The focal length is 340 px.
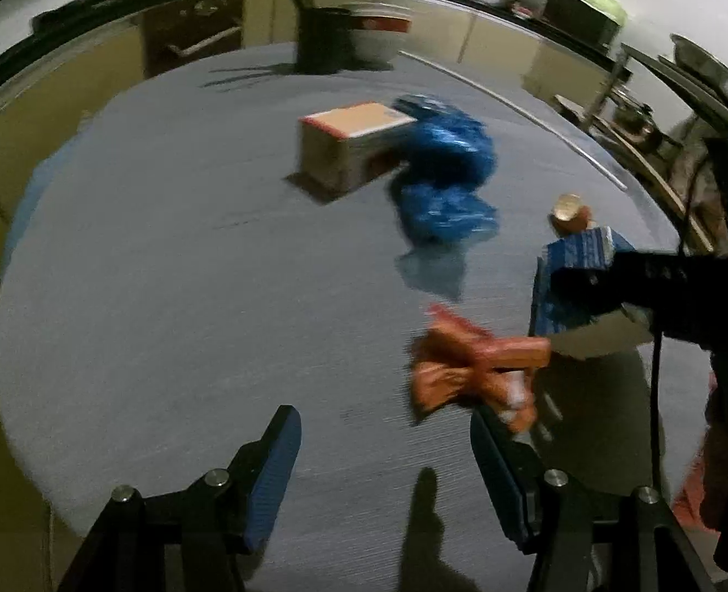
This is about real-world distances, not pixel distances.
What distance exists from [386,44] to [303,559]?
0.585 meters

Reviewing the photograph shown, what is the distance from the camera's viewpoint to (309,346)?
170 mm

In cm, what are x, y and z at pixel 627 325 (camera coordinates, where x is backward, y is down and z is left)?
(-13.9, 1.2, -14.0)

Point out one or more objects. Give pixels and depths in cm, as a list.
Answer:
- round table [164,289]: 17.5 cm

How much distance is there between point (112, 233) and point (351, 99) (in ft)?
0.982

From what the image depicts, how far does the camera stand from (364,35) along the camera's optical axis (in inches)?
15.29

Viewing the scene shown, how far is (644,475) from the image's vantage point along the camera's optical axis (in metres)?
0.144

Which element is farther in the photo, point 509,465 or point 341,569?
point 341,569

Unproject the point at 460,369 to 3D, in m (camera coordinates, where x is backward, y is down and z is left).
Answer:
(-0.157, 0.035, -0.047)

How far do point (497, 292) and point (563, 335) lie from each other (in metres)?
0.055

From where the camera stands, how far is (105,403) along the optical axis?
0.429 feet

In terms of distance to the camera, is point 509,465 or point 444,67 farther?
point 444,67

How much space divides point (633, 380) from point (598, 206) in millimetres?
231

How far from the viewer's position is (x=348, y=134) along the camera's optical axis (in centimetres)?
20.8

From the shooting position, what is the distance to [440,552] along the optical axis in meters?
0.117

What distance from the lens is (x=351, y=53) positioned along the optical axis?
0.421 m

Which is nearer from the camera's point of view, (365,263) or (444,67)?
(365,263)

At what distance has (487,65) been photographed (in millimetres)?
1203
